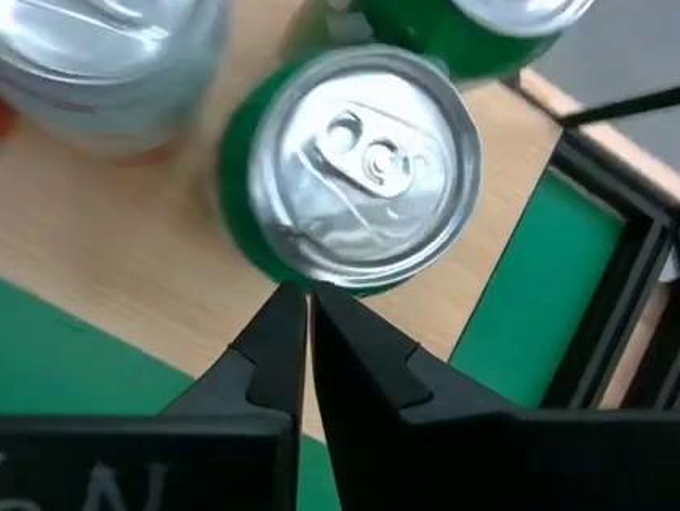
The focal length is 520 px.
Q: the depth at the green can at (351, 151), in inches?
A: About 4.6 in
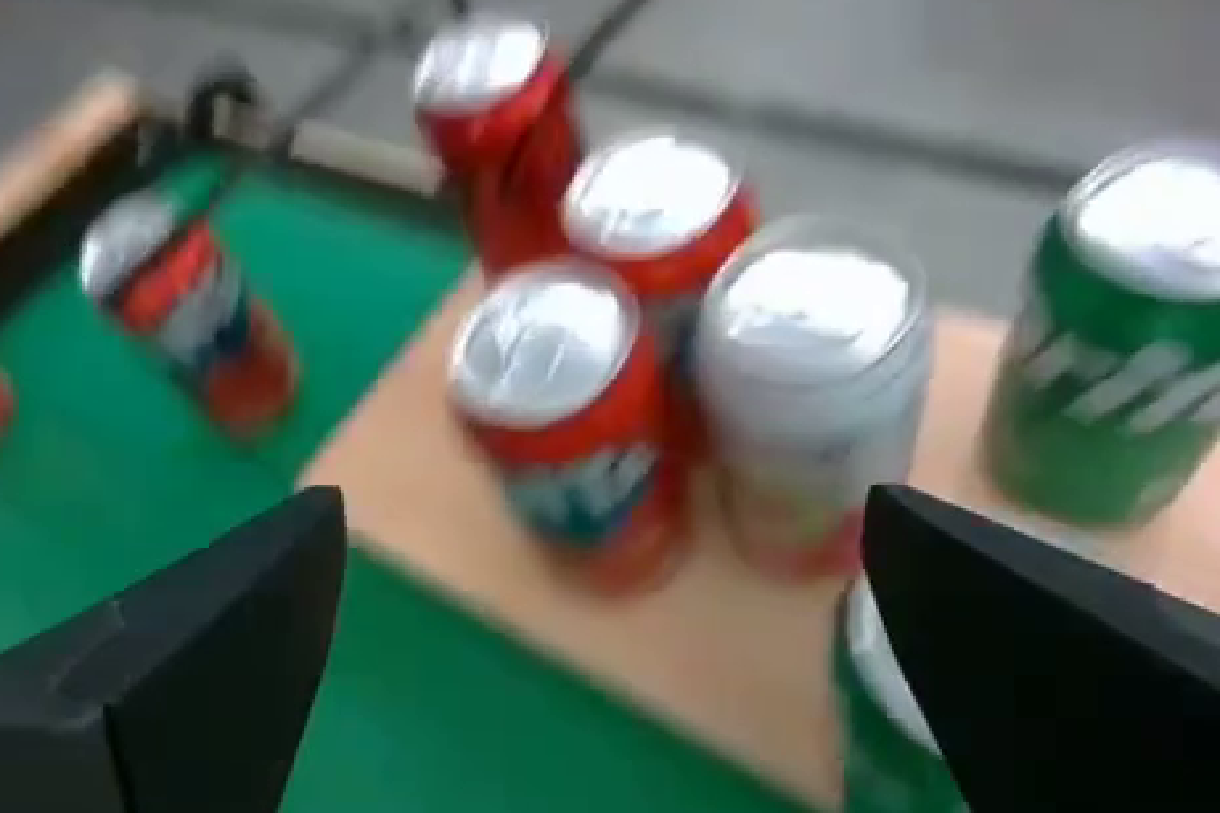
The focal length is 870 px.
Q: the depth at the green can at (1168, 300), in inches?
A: About 8.3 in
